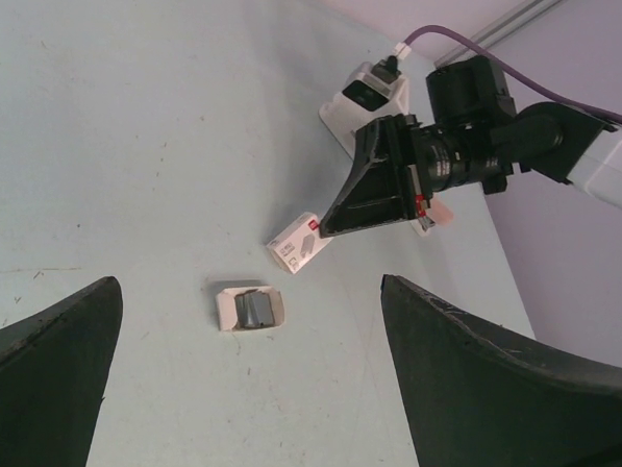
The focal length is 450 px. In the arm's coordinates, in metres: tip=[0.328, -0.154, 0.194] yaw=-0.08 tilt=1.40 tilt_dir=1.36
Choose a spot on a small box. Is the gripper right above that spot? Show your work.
Small box: pixel (297, 244)
Where the gripper would land: (76, 369)
Error right in the picture ~ 0.170 m
Error up in the picture ~ 0.126 m
Picture right, in the arm's axes = (cos(yaw), sin(yaw)) = (cos(-0.08), sin(-0.08)) = (0.997, -0.080)
Picture up, in the arm's axes = (-sin(yaw), cos(yaw)) = (0.080, 0.997)
Move = error right * picture right + error up * picture up = 0.170 * (0.997, -0.080) + 0.126 * (0.080, 0.997) = (0.180, 0.112) m
New position = tip + move = (0.328, -0.154) + (0.180, 0.112) = (0.508, -0.042) m
Length of the move = sqrt(0.180**2 + 0.112**2) = 0.212 m
Lined up (within 0.02 m)? 0.212 >= 0.02, so no
